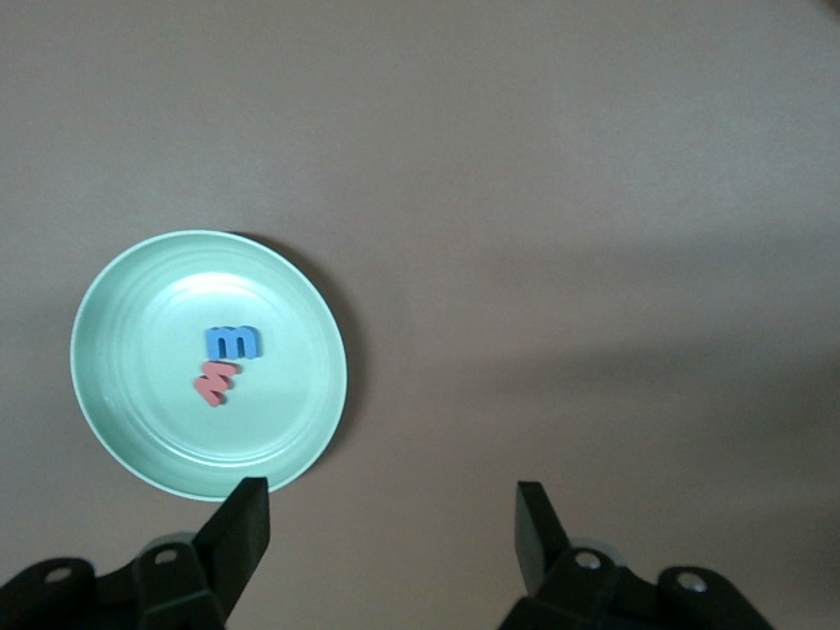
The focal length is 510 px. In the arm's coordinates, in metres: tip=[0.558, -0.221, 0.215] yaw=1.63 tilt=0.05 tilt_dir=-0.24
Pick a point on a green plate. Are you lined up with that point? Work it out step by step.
Green plate: pixel (141, 347)
Where the gripper would land: (415, 362)
Offset right in the image ~ -0.207 m
Offset up in the image ~ 0.015 m
Image right, in the arm's axes = (cos(yaw), sin(yaw)) = (cos(1.63), sin(1.63)) = (-0.059, 0.998)
Image up, in the arm's axes = (-sin(yaw), cos(yaw)) = (-0.998, -0.059)
Move = offset right * image right + offset up * image up = -0.207 * (-0.059, 0.998) + 0.015 * (-0.998, -0.059) = (-0.003, -0.207) m
New position = tip + move = (0.558, -0.221) + (-0.003, -0.207) = (0.555, -0.428) m
Distance to move = sqrt((-0.003)**2 + (-0.207)**2) = 0.207 m
Lined up (within 0.02 m)? 0.207 >= 0.02, so no
